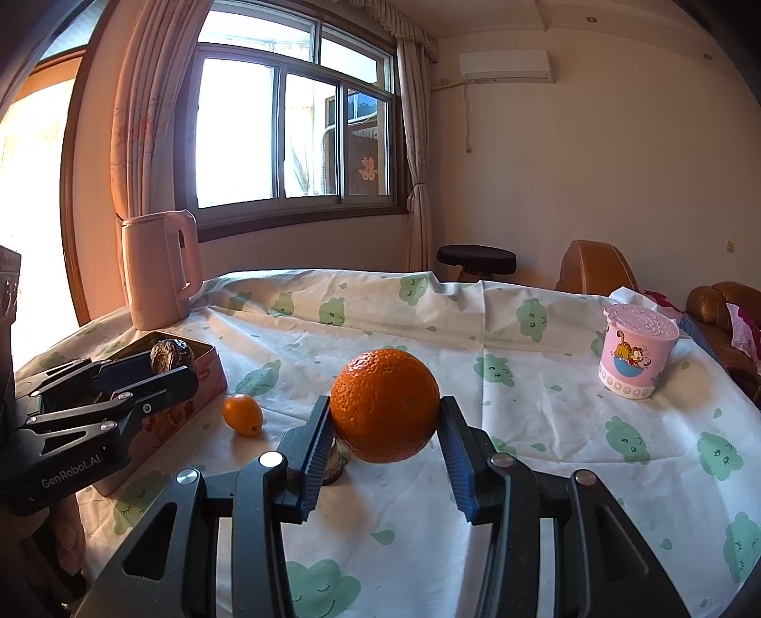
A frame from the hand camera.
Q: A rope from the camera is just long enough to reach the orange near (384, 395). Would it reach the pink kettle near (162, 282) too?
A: no
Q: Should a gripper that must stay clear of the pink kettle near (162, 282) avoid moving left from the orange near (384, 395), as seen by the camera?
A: yes
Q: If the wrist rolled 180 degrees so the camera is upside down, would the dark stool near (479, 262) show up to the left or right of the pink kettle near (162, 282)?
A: left
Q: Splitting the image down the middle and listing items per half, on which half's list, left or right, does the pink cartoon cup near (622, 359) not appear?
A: left
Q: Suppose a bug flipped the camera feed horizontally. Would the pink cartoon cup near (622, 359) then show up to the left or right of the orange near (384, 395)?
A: left
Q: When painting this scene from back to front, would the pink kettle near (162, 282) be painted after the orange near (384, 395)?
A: no
